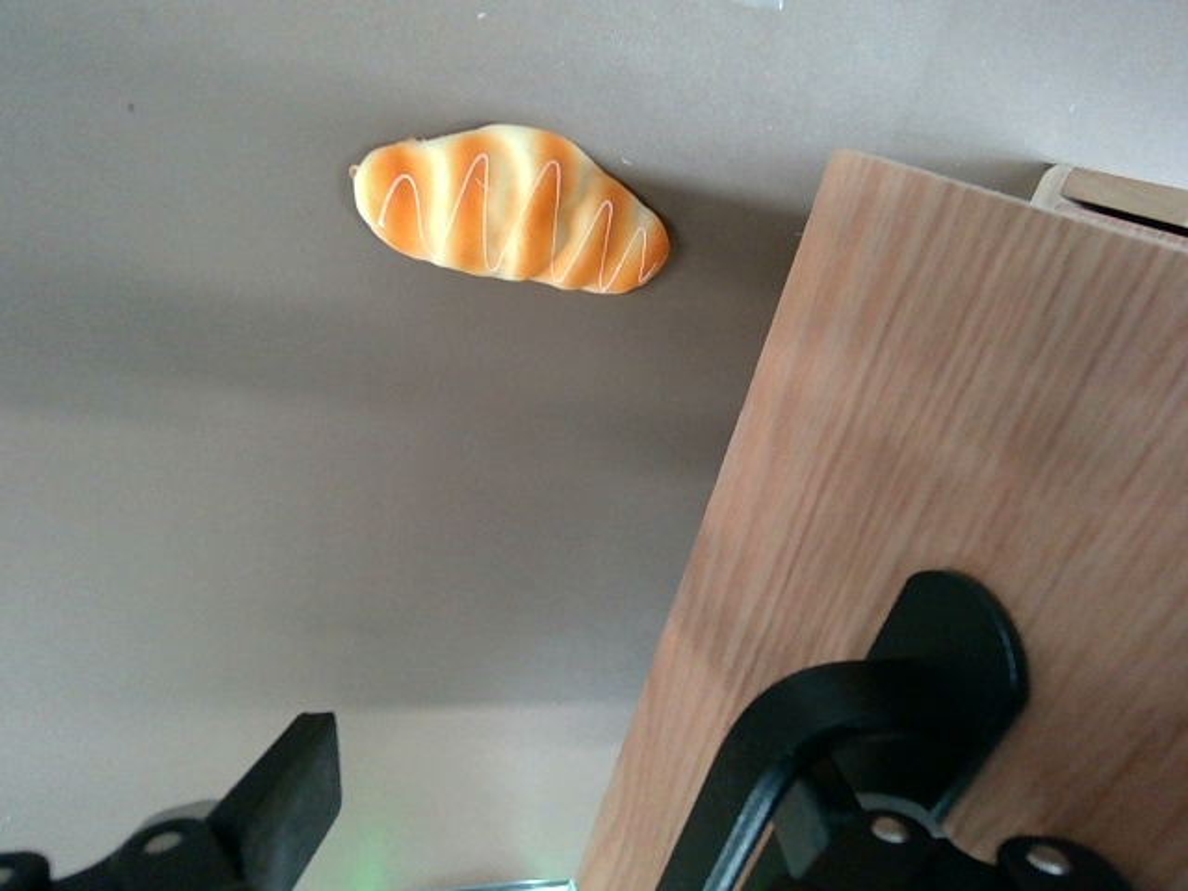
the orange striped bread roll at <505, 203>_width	5.8 cm
